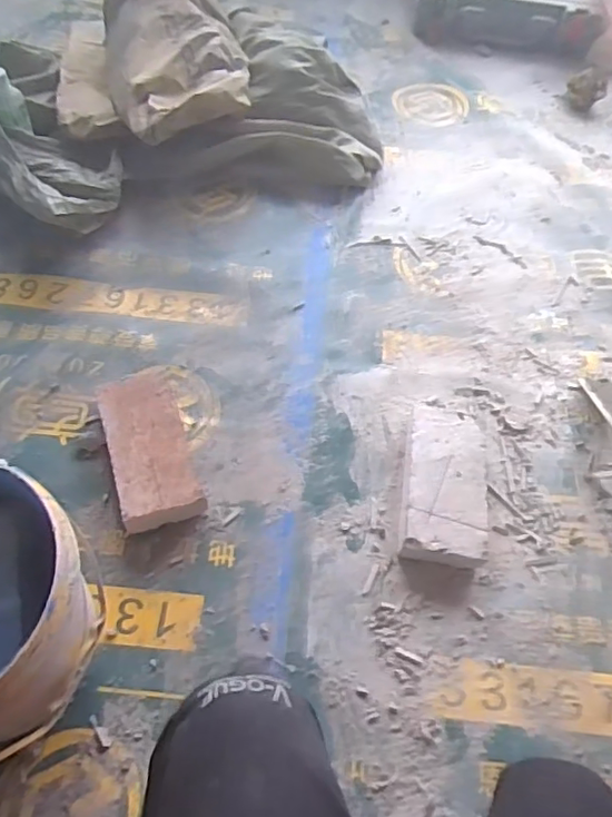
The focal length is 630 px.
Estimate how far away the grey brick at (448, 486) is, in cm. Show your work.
Endpoints: (454, 411), (440, 564)
Physical span ≈ 21.1 cm
Span in the image = √((454 - 440)² + (564 - 411)²) = 154 px
Depth = focal length × physical span / span in the image = 630 × 21.1 / 154 = 86.3 cm
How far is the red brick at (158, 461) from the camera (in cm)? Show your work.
Endpoints: (125, 378), (168, 525)
Physical span ≈ 21.2 cm
Span in the image = √((168 - 125)² + (525 - 378)²) = 153 px
Depth = focal length × physical span / span in the image = 630 × 21.2 / 153 = 87.3 cm
